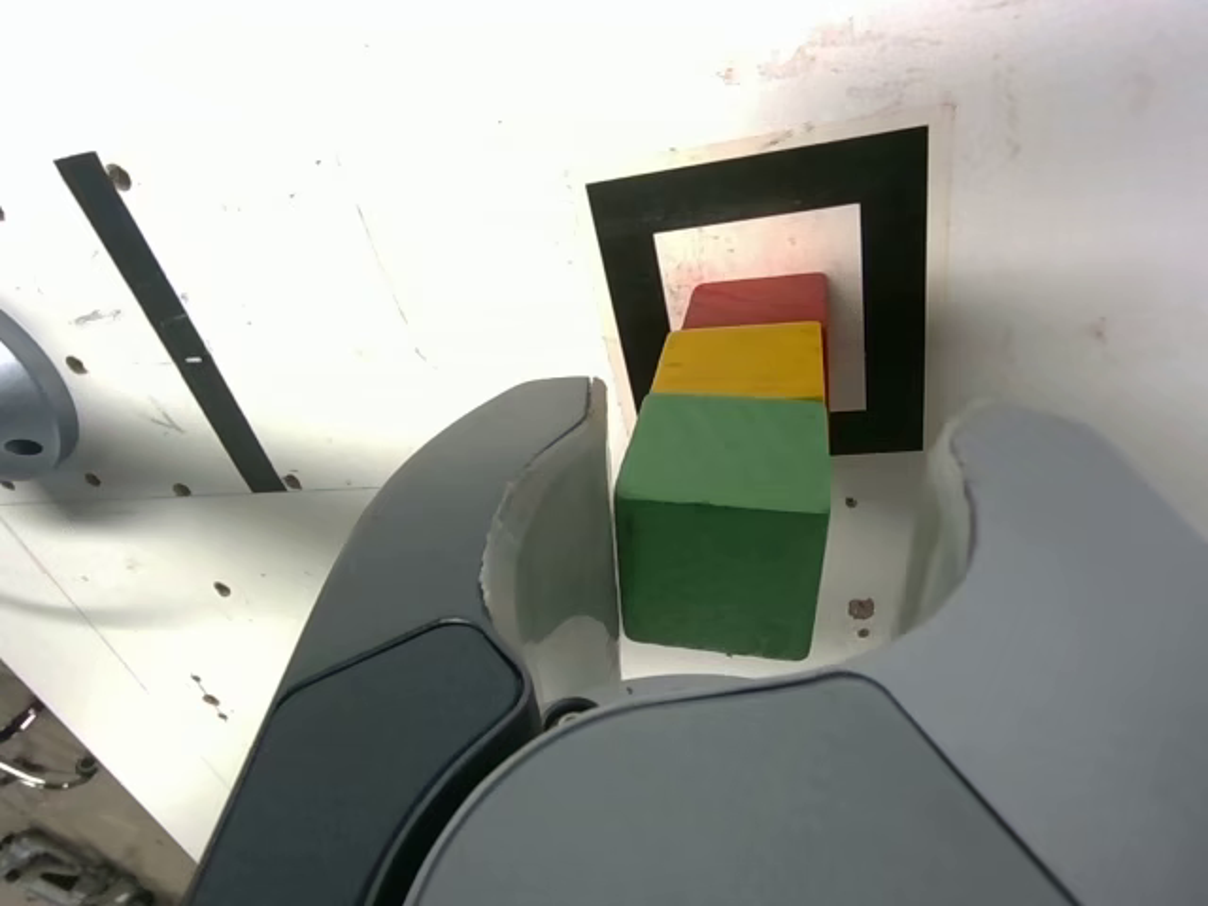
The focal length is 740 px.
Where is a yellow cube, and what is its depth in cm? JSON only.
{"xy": [761, 359], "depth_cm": 17.7}
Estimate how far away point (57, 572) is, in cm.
41.5
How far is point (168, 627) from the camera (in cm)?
42.2
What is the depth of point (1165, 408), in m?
0.226
